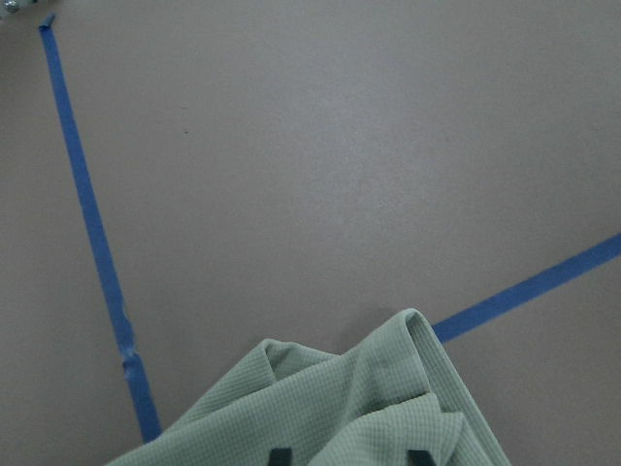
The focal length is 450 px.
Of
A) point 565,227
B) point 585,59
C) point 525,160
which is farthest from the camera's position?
point 585,59

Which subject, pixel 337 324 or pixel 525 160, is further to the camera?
pixel 525 160

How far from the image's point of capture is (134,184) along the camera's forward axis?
285 mm

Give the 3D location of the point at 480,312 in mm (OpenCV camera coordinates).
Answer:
(86, 41, 227)

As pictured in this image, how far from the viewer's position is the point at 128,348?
0.783 feet

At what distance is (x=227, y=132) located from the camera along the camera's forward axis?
29.5 centimetres

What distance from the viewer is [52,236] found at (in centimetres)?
27.5

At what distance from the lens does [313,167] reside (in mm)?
275

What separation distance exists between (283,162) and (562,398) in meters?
0.193

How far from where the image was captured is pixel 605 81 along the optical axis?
279 millimetres

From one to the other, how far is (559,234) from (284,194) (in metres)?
0.153

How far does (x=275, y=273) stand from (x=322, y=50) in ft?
0.549

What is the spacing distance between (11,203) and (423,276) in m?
0.263

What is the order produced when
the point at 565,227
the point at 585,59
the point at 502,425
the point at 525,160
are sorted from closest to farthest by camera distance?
the point at 502,425 → the point at 565,227 → the point at 525,160 → the point at 585,59

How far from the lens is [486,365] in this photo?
0.709 ft

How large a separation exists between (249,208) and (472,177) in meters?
0.131

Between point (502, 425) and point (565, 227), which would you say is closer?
point (502, 425)

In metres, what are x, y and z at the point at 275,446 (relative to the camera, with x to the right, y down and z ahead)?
(-0.016, 0.096, 0.200)

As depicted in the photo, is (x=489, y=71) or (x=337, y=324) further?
(x=489, y=71)

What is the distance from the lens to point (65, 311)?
251 millimetres

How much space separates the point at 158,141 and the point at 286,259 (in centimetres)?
12.5

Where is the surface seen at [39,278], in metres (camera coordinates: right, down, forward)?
(-0.160, 0.027, 0.263)

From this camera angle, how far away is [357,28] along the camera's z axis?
1.054ft
